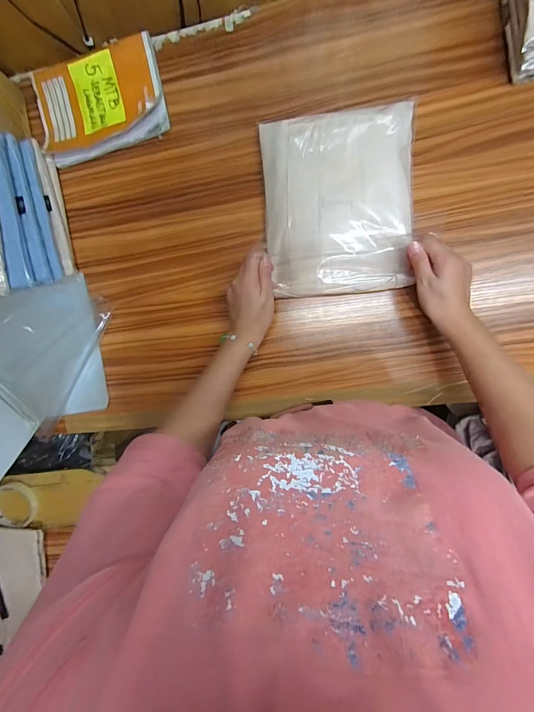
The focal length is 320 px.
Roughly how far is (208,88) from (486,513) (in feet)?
2.068

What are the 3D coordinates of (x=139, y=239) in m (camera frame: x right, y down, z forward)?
(-0.210, -0.193, 0.532)

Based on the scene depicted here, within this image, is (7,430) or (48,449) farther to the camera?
(48,449)

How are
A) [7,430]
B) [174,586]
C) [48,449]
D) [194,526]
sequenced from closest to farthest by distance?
[174,586], [194,526], [7,430], [48,449]

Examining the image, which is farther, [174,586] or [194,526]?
[194,526]

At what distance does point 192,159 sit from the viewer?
510 mm

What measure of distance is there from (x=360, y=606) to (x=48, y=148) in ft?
2.307

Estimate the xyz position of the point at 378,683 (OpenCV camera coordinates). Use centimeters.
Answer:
(5.0, 14.7, 14.4)

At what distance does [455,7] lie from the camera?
44.0 centimetres

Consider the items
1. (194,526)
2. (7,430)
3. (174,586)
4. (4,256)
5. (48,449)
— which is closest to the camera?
(174,586)

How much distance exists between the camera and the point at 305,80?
0.478 meters

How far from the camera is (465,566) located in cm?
17.7

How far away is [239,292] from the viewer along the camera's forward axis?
0.433 metres

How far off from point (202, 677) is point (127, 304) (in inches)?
19.33

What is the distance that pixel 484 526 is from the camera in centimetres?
19.1

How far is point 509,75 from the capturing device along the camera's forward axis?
1.418 feet

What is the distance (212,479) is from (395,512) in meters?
0.125

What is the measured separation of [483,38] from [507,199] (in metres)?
0.215

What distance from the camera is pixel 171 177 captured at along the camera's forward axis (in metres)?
0.517

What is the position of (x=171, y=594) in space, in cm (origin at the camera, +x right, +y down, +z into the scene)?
(-5.3, 13.2, 17.7)

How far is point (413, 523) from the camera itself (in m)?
0.200

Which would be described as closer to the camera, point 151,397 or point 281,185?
point 281,185

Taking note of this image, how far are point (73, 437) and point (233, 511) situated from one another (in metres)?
0.549
